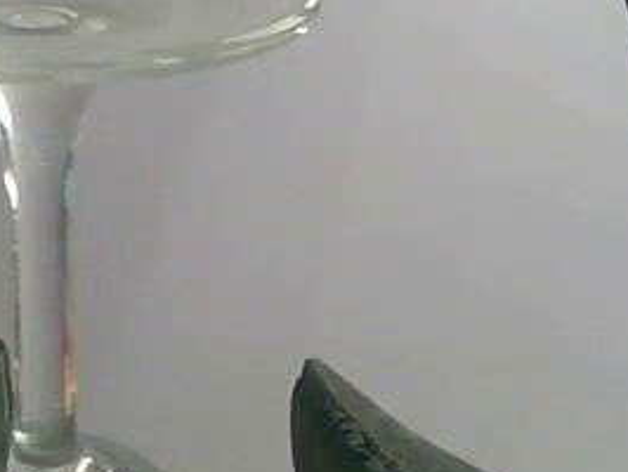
The distance separating the surface at (541,425) and the surface at (513,12) is roughly 0.353 m.
The surface at (140,220) has a depth from the camera of 0.777 m.
The estimated depth of the surface at (225,322) from the camera is 0.799 m.
In the real scene, the surface at (140,220) and the surface at (303,60) are separated by 0.191 m, point to point.
The segment joining the surface at (225,322) and the surface at (168,220) has a length of 0.101 m.
The depth at the surface at (168,220) is 0.781 m.
In this image, the depth of the surface at (513,12) is roughly 0.792 m.
